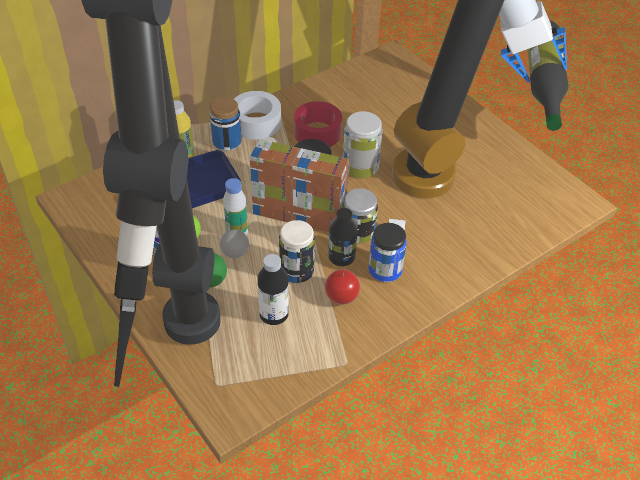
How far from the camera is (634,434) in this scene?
237.4 cm

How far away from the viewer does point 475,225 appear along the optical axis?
1.720 meters

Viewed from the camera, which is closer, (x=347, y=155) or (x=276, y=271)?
(x=276, y=271)

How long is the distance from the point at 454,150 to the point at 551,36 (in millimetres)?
296

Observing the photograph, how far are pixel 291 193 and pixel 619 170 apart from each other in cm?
186.8

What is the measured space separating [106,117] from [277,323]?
758mm

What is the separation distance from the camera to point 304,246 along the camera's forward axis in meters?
1.531

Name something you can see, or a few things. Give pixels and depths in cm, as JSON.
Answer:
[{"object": "bottle", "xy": [235, 206], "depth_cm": 160.7}]

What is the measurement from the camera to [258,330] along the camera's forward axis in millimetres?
1532

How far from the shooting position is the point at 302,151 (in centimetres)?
161.7

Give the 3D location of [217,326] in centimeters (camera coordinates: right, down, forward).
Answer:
(-18.6, 15.7, 151.9)

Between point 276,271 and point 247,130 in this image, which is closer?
point 276,271

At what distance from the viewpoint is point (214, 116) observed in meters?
1.784

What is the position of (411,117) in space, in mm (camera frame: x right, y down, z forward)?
(186, -249, 1703)

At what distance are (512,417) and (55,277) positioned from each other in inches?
52.32

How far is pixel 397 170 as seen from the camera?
1.773m

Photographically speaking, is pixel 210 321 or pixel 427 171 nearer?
pixel 210 321

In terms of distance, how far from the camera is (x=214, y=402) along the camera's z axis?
1.432m
